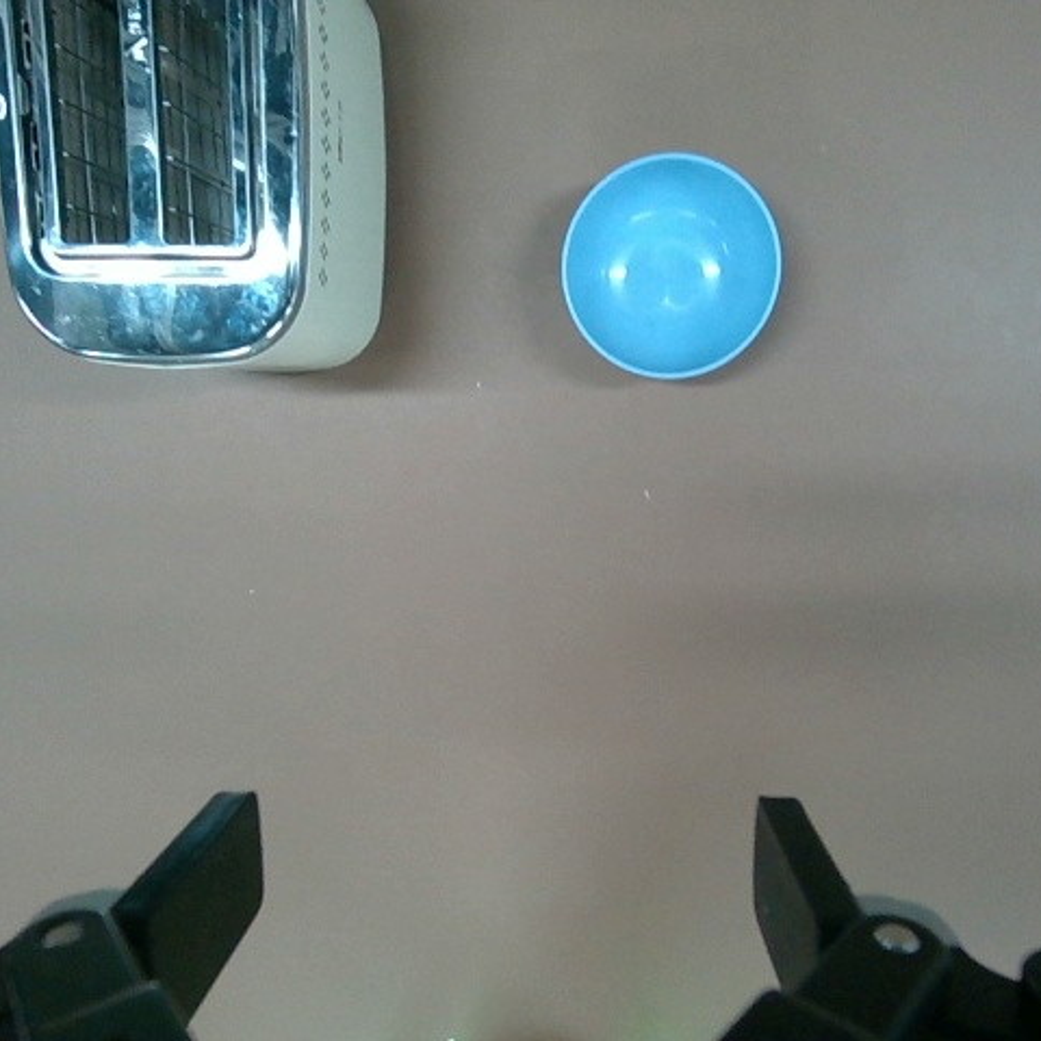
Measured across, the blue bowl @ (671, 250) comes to 139 millimeters.
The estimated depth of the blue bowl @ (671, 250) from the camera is 567 millimeters.
